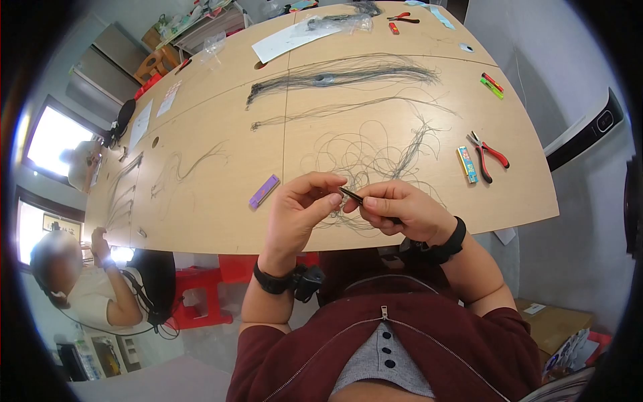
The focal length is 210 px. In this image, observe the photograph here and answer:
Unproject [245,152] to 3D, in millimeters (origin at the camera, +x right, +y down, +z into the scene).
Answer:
(-188, -126, 434)

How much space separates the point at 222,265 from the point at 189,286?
42.9cm

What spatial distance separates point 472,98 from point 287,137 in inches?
18.22

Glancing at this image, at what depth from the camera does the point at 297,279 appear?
27.8 cm

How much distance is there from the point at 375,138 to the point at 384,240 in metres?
0.201

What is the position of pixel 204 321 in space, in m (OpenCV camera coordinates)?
(-0.701, 0.649, 0.883)

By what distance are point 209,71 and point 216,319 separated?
1252mm

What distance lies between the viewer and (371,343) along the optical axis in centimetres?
20.2

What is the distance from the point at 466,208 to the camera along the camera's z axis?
329 mm

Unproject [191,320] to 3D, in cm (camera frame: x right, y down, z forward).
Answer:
(-72.6, 60.7, 79.9)

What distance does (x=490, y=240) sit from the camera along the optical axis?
2.720 feet

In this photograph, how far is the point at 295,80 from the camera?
45.7 cm

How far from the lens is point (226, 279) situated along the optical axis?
672 mm

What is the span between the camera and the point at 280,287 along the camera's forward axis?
0.894ft

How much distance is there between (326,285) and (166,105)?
94.0 cm

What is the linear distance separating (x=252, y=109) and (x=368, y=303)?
501mm

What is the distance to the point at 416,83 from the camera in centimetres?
39.8

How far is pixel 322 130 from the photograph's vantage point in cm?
41.1
